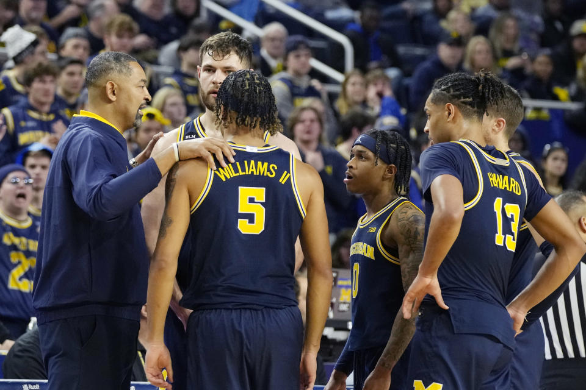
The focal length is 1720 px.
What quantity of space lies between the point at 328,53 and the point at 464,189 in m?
17.4

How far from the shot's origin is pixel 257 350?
7469mm

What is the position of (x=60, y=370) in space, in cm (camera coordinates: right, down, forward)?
(-108, 82, 802)

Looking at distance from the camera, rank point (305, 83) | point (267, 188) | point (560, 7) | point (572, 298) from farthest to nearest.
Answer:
point (560, 7), point (305, 83), point (572, 298), point (267, 188)

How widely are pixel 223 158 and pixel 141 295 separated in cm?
113

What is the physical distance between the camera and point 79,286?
26.5 ft

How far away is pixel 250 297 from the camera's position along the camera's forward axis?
7574 millimetres

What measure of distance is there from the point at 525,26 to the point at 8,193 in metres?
15.3

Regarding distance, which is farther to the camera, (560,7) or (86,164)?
(560,7)

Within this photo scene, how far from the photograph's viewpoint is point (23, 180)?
15.0m

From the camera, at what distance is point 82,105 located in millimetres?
17312

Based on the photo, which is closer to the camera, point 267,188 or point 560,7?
point 267,188

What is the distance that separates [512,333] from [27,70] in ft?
32.5

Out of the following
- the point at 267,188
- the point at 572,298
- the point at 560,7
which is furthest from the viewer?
the point at 560,7

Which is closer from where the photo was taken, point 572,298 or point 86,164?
point 86,164

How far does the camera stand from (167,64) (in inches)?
836

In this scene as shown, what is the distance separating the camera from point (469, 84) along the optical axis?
333 inches

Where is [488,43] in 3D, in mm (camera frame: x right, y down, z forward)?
(2669, -2070, 23500)

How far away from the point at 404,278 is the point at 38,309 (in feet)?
5.83

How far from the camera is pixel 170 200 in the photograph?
24.8 feet

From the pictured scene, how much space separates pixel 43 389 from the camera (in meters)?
9.91

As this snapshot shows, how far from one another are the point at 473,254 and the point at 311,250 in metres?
0.76

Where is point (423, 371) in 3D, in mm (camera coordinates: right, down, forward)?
(593, 800, 7801)
